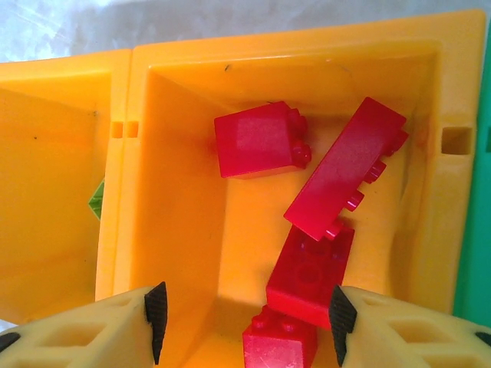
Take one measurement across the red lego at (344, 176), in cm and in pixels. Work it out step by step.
Real size: about 6.4 cm
Edge pixels: (305, 233), (391, 110)
Size in the image = sqrt((391 - 305)^2 + (233 - 110)^2) = 150 px
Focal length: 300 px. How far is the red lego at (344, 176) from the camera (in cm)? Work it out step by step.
Distance = focal length * real size / size in the image = 300 * 6.4 / 150 = 12.8 cm
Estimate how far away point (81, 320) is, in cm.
7.0
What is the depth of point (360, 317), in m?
0.071
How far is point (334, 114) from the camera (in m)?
0.157
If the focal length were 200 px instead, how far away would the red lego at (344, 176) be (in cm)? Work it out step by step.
Distance = focal length * real size / size in the image = 200 * 6.4 / 150 = 8.5 cm
